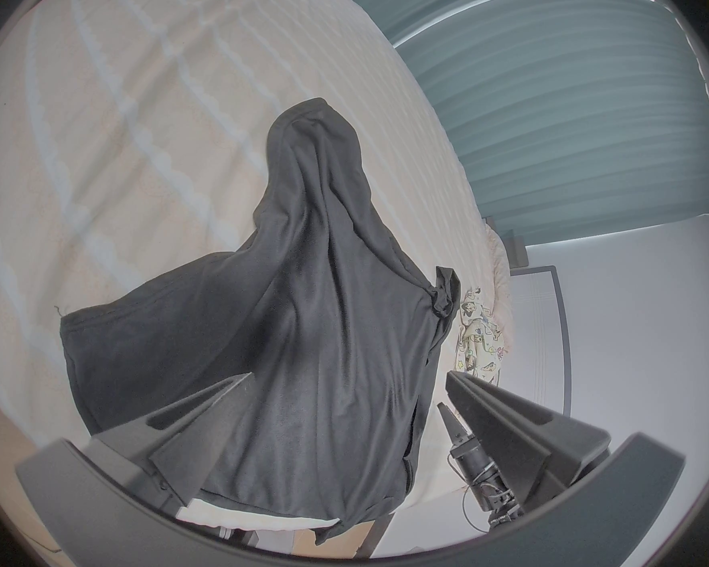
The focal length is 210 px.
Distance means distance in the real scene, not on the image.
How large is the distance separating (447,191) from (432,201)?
0.19 meters

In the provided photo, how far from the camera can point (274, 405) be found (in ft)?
0.52

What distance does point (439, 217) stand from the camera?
0.53 meters

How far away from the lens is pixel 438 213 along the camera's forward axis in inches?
20.54

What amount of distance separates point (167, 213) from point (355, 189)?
202mm

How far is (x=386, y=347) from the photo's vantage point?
0.28 m

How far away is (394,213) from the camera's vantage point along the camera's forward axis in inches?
13.59

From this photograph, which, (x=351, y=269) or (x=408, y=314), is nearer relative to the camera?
(x=351, y=269)

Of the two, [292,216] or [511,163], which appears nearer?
[292,216]

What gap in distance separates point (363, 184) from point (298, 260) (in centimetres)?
14.0

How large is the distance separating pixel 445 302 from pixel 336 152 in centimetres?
35.7

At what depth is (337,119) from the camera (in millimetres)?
216

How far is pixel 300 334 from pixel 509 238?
2.00 metres

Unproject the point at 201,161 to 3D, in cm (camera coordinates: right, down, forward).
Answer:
(-12.8, -10.1, 13.2)

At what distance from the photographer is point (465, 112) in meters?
0.96

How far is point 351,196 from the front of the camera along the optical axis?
0.24m

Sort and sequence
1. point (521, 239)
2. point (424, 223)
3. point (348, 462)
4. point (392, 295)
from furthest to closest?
point (521, 239), point (424, 223), point (392, 295), point (348, 462)

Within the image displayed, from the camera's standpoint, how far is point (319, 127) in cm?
20.8

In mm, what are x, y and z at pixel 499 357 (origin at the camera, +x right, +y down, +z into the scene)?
(450, 234, 552)

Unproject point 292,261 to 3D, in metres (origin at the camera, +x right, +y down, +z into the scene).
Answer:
(-0.056, -0.020, 0.184)

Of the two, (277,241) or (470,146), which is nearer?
(277,241)

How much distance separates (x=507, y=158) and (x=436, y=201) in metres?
1.15

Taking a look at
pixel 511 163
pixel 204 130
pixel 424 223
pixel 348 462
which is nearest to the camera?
pixel 204 130
